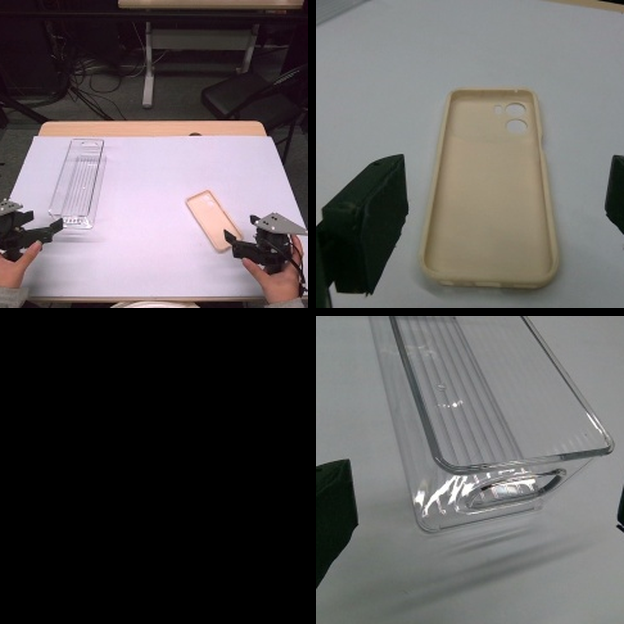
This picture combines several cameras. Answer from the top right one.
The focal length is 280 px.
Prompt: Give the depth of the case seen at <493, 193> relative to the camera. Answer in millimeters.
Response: 197 millimeters.

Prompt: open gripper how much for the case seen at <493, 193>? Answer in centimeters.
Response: 8.1 centimeters.

